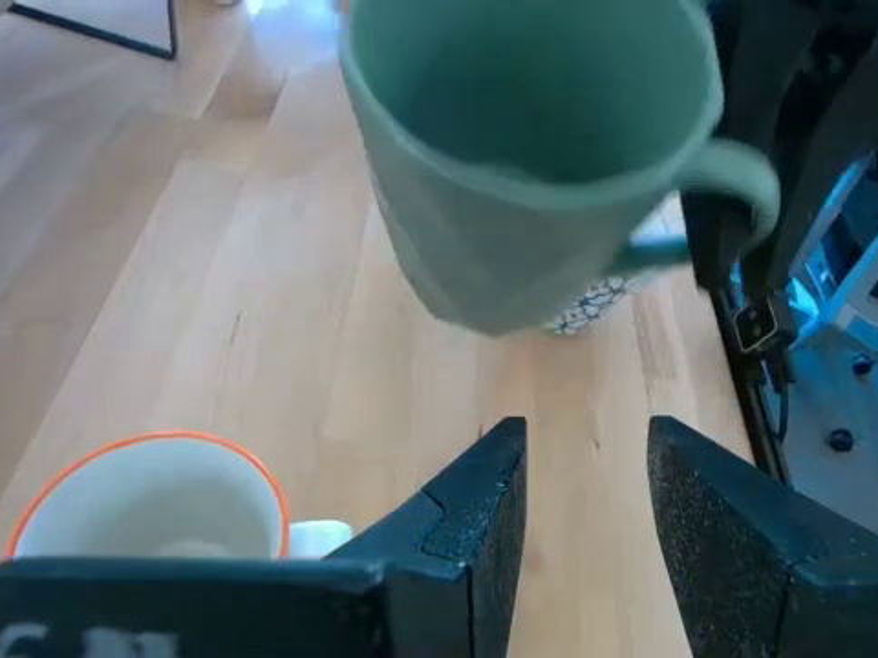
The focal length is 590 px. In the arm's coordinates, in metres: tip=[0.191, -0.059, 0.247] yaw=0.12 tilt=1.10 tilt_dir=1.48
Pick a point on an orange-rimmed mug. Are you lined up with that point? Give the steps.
Orange-rimmed mug: pixel (141, 503)
Where the gripper would land if it went straight down: below the picture
Gap right in the picture ≈ -0.109 m
Gap up in the picture ≈ 0.048 m
Picture right, in the arm's axes = (cos(yaw), sin(yaw)) = (cos(0.12), sin(0.12)) = (0.993, 0.120)
Picture up, in the arm's axes = (-sin(yaw), cos(yaw)) = (-0.120, 0.993)
Move = gap right × picture right + gap up × picture up = -0.109 × (0.993, 0.120) + 0.048 × (-0.120, 0.993) = (-0.114, 0.035) m
Goal = tip + move = (0.191, -0.059) + (-0.114, 0.035) = (0.077, -0.024) m
Distance to move = √((-0.114)² + 0.035²) = 0.119 m
Lined up (within 0.02 m)? 0.119 ≥ 0.02, so no
